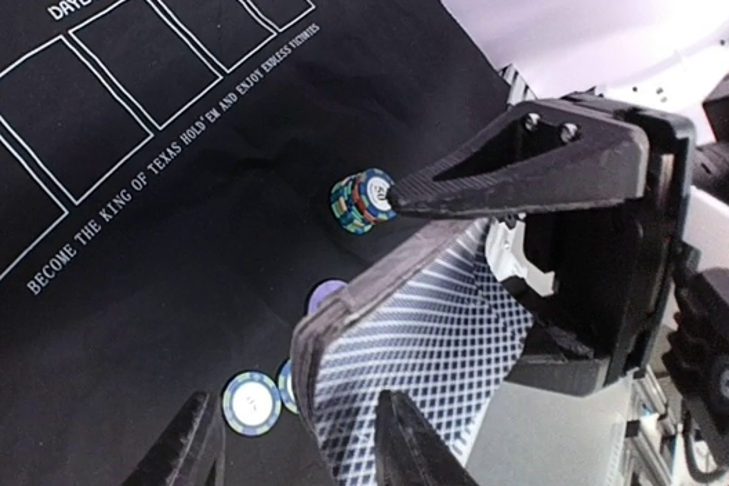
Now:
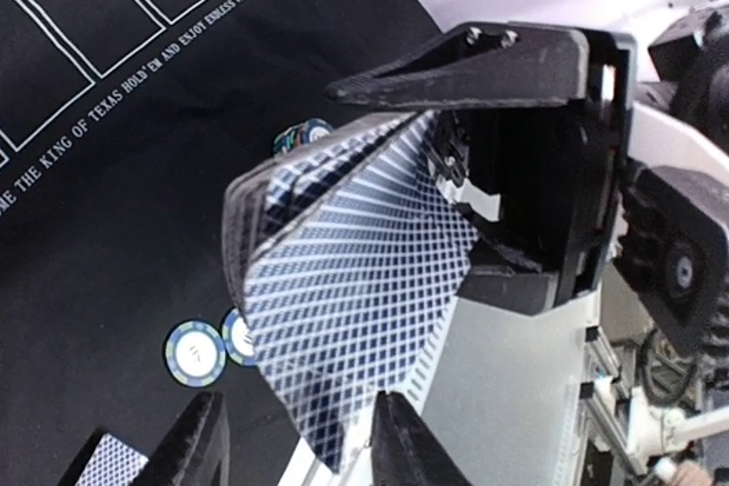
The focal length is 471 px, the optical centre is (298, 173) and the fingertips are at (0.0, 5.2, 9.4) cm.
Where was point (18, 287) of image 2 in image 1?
[78, 339]
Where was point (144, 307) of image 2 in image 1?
[202, 359]
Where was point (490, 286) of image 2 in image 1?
[542, 373]
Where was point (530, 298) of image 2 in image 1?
[581, 381]
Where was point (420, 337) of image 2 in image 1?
[467, 414]
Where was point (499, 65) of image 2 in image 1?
[559, 169]
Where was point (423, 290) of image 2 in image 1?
[474, 371]
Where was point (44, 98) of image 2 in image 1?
[103, 151]
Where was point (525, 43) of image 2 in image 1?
[585, 142]
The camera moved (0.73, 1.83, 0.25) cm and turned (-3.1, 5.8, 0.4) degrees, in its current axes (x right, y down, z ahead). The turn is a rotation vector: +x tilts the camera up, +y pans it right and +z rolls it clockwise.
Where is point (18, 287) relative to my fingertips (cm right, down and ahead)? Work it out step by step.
Same point in image 1: (78, 339)
Lens distortion: too large to triangulate
Estimated depth ~ 21.1 cm
Right of the camera ~ -14.6 cm
Down from the camera ~ 6.0 cm
From the fingertips = (right, down, depth) - fingertips = (-14.6, 6.0, 21.1) - (0.0, 5.2, 9.4) = (-14.6, 0.8, 11.7) cm
Would closing now pinch that exact spot? no
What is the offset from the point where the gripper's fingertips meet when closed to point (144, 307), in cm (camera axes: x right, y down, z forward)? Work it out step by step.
Same point in image 1: (202, 359)
Lens distortion: too large to triangulate
Estimated depth ~ 25.2 cm
Right of the camera ~ -8.8 cm
Down from the camera ~ 7.6 cm
From the fingertips = (right, down, depth) - fingertips = (-8.8, 7.6, 25.2) - (0.0, 5.2, 9.4) = (-8.8, 2.4, 15.8) cm
Would closing now pinch that exact spot? no
